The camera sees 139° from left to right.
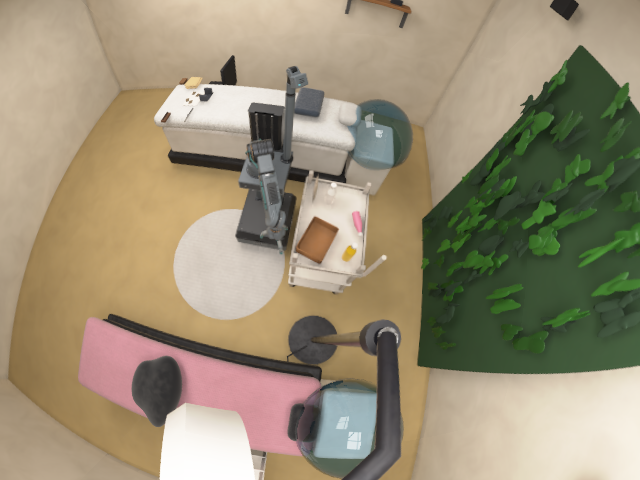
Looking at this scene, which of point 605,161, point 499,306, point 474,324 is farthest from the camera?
point 474,324

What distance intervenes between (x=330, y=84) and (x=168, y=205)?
2.493 meters

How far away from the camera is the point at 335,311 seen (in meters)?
2.341

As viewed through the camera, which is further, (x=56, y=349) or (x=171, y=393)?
(x=56, y=349)

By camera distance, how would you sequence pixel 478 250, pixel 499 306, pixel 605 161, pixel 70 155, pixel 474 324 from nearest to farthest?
pixel 605 161 → pixel 499 306 → pixel 474 324 → pixel 478 250 → pixel 70 155

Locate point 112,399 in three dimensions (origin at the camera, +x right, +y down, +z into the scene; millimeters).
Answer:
(-1561, 1200, 1291)

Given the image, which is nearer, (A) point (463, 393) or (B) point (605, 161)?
(B) point (605, 161)

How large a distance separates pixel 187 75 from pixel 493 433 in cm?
513.3

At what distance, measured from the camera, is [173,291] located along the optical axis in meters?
2.191

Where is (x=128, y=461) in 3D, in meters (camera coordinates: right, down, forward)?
(-1.890, 2.186, 1.443)

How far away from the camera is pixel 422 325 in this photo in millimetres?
2279

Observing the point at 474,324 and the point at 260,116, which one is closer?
the point at 260,116

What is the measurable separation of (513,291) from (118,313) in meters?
3.190

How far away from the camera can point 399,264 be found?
259.5 centimetres

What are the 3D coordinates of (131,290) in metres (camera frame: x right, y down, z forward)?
(-1.861, 0.498, 2.117)

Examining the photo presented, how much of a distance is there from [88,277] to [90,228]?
0.594 m

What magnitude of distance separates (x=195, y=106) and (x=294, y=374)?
8.049 feet

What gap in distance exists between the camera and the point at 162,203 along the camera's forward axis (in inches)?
98.17

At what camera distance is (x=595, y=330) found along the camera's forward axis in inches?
24.65

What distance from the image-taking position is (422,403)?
2091 mm

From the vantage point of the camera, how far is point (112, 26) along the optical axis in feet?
6.453

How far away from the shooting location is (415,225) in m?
2.793

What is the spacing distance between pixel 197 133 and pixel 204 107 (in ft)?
0.868
